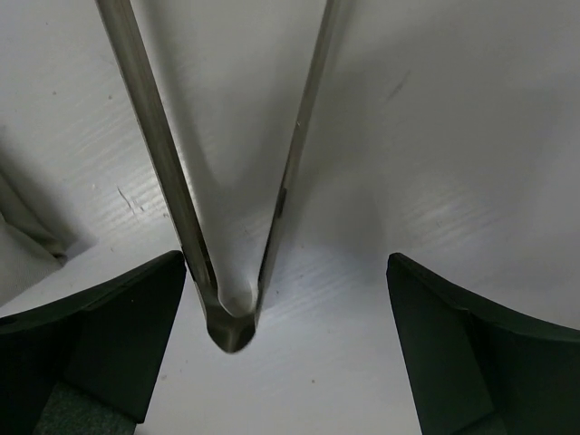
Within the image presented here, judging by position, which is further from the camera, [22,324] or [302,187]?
[302,187]

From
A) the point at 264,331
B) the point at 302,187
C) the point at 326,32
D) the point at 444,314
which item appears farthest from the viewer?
the point at 264,331

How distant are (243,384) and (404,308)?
0.352ft

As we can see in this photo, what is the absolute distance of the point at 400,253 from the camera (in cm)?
14.5

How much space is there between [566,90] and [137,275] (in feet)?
0.543

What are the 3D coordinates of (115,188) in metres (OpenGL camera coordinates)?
(-0.079, 0.011, -0.152)

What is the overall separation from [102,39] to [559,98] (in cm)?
17.3

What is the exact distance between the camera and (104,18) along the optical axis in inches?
5.08

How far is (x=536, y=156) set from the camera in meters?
0.139

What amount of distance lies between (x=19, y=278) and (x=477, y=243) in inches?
8.00

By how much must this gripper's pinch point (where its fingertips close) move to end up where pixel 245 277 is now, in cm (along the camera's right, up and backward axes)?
(-1.9, -1.0, -1.5)

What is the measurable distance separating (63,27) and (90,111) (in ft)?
0.100

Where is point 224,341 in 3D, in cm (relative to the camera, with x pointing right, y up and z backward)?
(-3.7, -6.3, -17.7)

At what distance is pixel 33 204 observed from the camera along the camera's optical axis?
0.156m

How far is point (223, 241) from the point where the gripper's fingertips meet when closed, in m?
0.030

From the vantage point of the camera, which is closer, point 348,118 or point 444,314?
point 444,314

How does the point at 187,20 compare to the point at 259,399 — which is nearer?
the point at 187,20

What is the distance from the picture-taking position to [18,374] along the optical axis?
0.206 ft

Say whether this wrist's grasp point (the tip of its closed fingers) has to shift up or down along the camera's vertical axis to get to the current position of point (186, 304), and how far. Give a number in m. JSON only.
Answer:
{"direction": "down", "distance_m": 0.024}

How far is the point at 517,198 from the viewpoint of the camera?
0.146m

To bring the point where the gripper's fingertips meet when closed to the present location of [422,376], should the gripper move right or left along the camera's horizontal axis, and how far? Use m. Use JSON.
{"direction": "right", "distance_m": 0.044}

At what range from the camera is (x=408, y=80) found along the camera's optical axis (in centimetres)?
13.2

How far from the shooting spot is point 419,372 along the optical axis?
0.110 m

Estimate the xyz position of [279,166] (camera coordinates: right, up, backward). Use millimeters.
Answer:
(-8, 20, -145)

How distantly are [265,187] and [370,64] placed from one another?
6.2 cm

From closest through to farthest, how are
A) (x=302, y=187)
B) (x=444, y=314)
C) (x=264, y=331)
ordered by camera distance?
(x=444, y=314), (x=302, y=187), (x=264, y=331)

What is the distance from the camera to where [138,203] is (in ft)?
0.506
